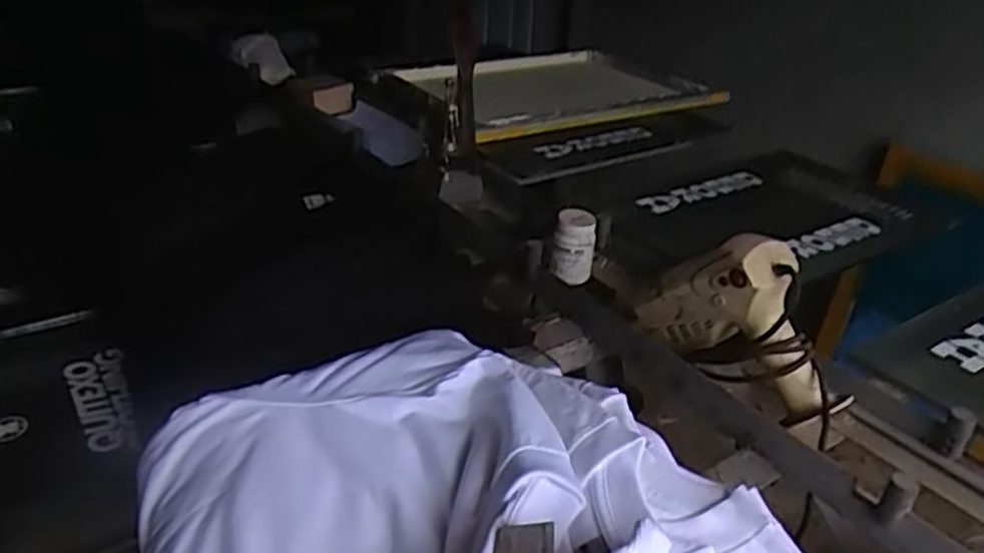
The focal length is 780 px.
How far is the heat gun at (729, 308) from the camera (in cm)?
94.8
